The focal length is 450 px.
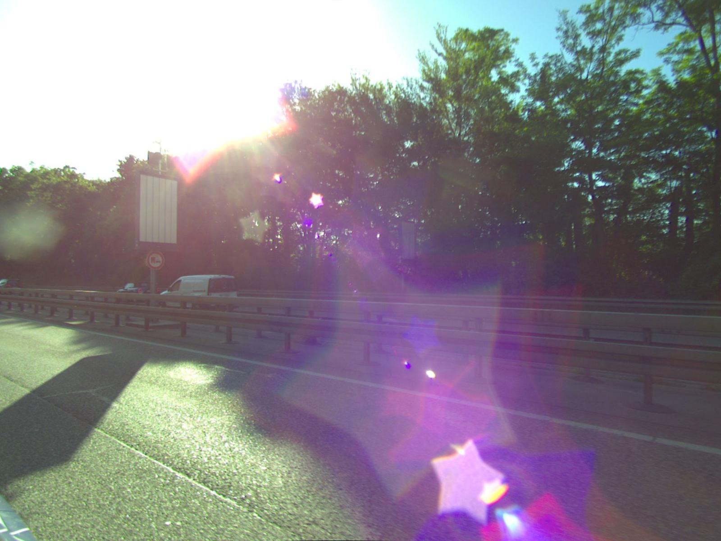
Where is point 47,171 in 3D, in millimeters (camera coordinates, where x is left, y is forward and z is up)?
(49766, 69062, 15163)

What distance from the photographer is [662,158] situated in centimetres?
1840

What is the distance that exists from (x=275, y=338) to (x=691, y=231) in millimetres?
21531

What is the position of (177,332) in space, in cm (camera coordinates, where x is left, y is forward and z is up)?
(557, 1345, -183)

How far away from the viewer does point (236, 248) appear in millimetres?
33684

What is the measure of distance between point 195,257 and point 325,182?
13775 mm

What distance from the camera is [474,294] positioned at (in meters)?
23.0

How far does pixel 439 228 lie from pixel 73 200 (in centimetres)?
4808

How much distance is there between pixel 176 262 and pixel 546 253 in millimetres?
32703

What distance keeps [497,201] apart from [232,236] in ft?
74.5

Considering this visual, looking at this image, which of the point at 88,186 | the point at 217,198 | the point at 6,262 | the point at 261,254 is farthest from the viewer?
the point at 6,262

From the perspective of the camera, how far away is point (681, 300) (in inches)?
728

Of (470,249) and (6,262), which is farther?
(6,262)

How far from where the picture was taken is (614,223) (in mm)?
25330

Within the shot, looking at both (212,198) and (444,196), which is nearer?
(444,196)

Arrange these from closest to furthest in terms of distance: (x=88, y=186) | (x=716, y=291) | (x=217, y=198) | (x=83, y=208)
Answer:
(x=716, y=291), (x=217, y=198), (x=83, y=208), (x=88, y=186)

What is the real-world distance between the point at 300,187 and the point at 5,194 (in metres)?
66.7

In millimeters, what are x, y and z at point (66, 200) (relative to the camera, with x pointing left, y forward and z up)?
(35182, 52196, 8150)

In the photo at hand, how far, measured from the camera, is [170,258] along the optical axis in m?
41.6

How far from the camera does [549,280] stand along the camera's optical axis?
21.4 metres

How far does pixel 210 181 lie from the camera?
32.1m

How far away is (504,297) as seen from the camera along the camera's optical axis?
20.2 metres

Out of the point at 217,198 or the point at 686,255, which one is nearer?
the point at 686,255
